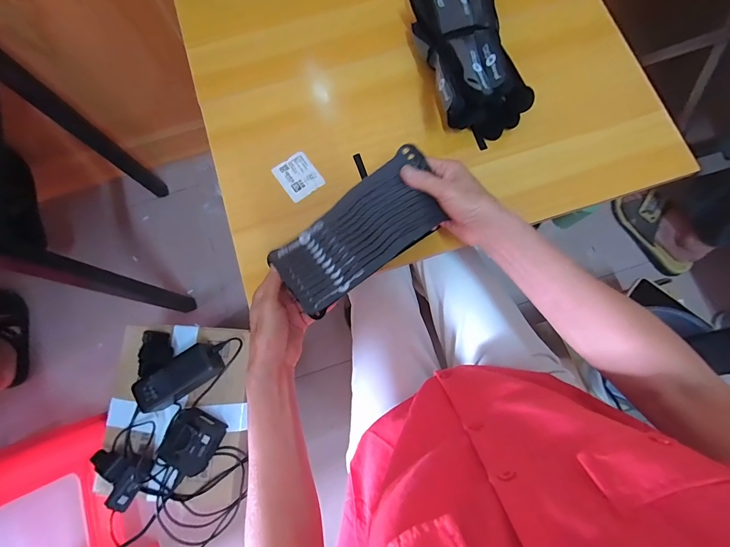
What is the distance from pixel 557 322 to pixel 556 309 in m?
0.02

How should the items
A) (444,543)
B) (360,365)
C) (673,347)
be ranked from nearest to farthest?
(444,543), (673,347), (360,365)

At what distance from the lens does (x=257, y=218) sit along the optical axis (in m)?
0.46

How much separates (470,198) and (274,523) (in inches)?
13.64

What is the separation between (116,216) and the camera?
3.448 feet

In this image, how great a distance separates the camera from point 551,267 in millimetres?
336

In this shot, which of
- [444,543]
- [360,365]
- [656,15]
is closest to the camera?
[444,543]

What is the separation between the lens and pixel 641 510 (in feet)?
0.64

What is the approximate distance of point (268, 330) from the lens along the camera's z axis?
1.167ft

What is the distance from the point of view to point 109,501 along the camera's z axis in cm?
52.4

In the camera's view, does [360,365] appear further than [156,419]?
No

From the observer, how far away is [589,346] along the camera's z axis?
334 millimetres

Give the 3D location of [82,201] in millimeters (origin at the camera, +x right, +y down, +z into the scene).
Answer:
(-853, -218, 1067)

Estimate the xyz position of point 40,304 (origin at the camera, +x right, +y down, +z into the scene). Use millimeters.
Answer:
(-855, 82, 930)

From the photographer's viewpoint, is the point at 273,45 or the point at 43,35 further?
the point at 43,35

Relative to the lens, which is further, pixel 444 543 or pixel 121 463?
pixel 121 463

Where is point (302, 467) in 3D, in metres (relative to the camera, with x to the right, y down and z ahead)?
(-0.061, 0.189, 0.344)

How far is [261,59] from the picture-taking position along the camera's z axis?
53.0 centimetres

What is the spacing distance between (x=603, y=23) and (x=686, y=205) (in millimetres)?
582

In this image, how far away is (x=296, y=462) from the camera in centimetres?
33.7

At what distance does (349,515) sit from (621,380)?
319mm

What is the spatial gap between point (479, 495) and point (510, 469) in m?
0.03

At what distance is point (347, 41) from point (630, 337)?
1.743ft
